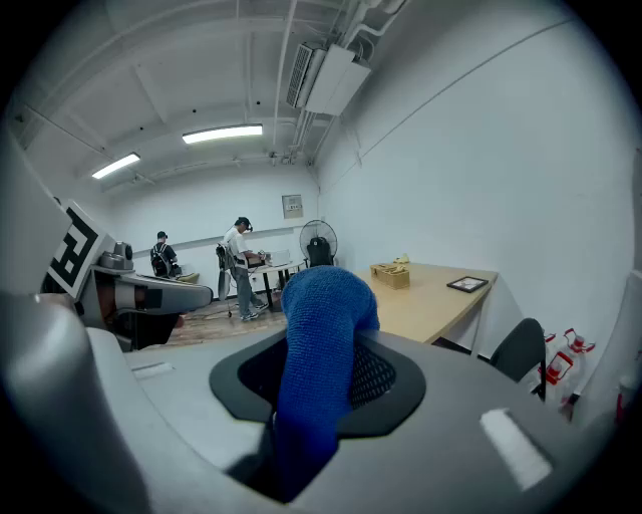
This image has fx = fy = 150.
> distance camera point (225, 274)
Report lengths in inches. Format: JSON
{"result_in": 83.4}
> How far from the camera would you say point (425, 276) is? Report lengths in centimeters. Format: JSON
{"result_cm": 91.0}
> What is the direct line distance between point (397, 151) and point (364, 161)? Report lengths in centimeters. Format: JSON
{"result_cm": 63.4}
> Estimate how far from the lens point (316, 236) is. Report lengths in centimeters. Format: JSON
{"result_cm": 291.9}
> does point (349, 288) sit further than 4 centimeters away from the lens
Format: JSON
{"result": true}
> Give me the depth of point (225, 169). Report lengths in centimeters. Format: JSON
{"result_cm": 308.1}
